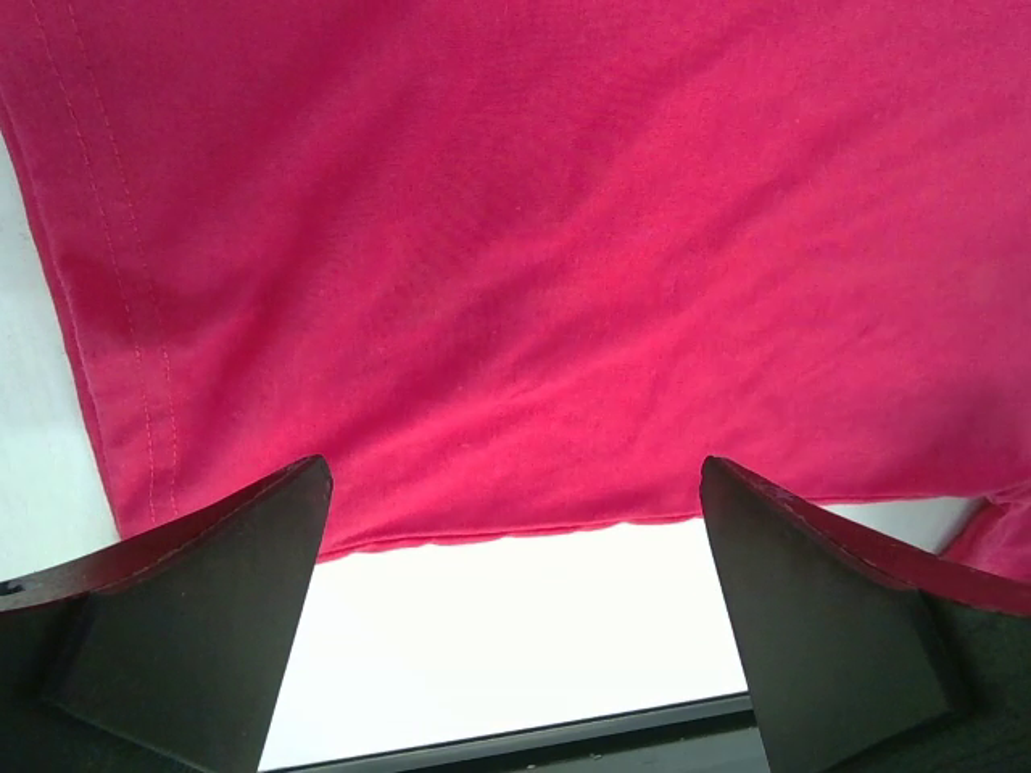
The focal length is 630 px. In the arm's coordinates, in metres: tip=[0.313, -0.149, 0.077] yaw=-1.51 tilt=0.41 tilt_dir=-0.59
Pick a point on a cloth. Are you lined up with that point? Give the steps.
Cloth: at (513, 256)
Going straight down, the gripper lands at: (462, 344)
Offset right in the picture ~ 0.017 m
Offset up in the picture ~ 0.028 m
Picture right, in the arm's axes = (cos(yaw), sin(yaw)) = (cos(-1.51), sin(-1.51)) = (0.061, -0.998)
Picture up, in the arm's axes = (-sin(yaw), cos(yaw)) = (0.998, 0.061)
Move = offset right * picture right + offset up * picture up = 0.017 * (0.061, -0.998) + 0.028 * (0.998, 0.061) = (0.029, -0.015) m
Goal = tip + move = (0.313, -0.149) + (0.029, -0.015) = (0.342, -0.164) m
Distance to move = sqrt(0.029**2 + (-0.015)**2) = 0.033 m
Lined up (within 0.02 m)? 0.033 >= 0.02, so no
